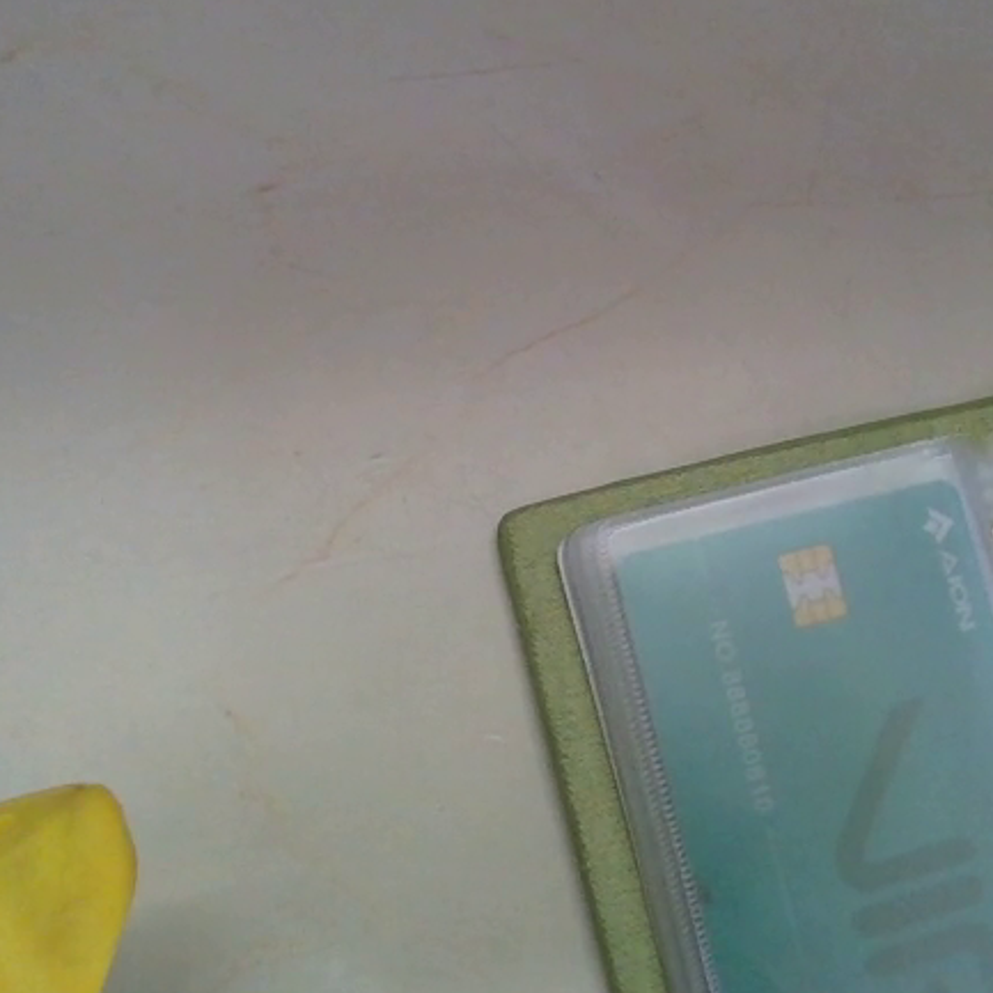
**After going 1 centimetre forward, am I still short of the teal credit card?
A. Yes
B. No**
A. Yes

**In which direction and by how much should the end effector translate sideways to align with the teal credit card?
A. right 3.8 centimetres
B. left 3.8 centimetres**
A. right 3.8 centimetres

